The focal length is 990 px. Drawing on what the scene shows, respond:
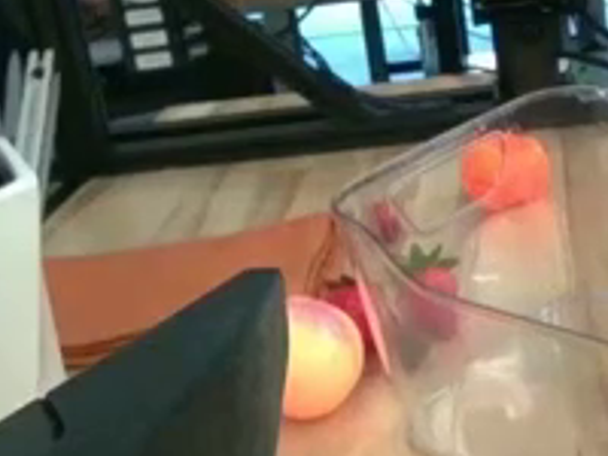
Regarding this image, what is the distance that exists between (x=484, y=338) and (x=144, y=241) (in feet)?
1.267

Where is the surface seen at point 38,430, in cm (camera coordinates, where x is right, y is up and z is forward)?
(-1.8, -1.4, 7.4)

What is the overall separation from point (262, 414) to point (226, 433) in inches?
0.46

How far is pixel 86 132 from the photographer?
2.668ft

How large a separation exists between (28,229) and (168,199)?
0.367 meters

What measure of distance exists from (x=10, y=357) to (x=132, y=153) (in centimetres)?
45.4

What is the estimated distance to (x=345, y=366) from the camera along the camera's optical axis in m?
0.441

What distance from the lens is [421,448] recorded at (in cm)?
40.9

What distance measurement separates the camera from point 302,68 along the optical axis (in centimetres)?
78.5

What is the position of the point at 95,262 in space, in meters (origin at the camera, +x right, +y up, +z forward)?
(-0.123, -0.020, 0.638)

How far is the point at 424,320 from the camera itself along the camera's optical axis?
1.148ft

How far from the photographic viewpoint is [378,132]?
2.555 feet

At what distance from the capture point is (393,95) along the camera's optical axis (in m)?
0.860

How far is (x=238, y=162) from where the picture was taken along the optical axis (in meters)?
0.804

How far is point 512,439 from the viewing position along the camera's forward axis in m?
0.352

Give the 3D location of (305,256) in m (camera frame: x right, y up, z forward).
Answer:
(0.003, -0.015, 0.571)
